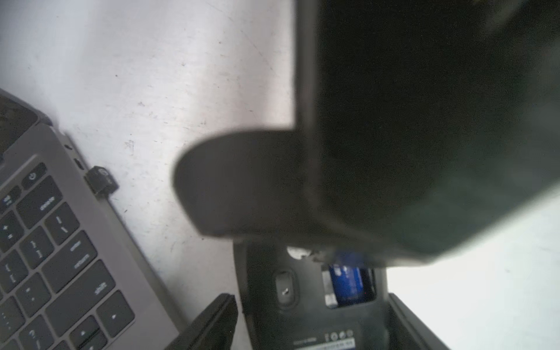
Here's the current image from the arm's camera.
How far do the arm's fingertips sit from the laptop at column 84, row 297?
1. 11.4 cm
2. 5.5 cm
1
